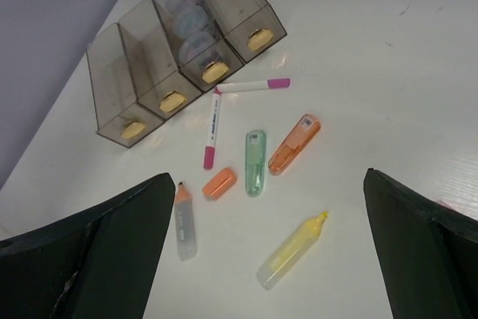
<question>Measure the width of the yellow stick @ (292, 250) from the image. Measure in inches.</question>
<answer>Roughly 0.9 in.</answer>
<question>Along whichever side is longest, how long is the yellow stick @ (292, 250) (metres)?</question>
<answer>Roughly 0.105 m.</answer>
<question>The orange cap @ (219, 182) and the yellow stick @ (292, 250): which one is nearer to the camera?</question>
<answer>The yellow stick.</answer>
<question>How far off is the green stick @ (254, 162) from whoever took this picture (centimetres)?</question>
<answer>Roughly 43.4 cm.</answer>
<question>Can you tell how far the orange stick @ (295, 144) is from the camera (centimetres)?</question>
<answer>Roughly 42.0 cm.</answer>
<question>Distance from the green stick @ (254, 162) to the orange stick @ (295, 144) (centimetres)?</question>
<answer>Roughly 5.8 cm.</answer>
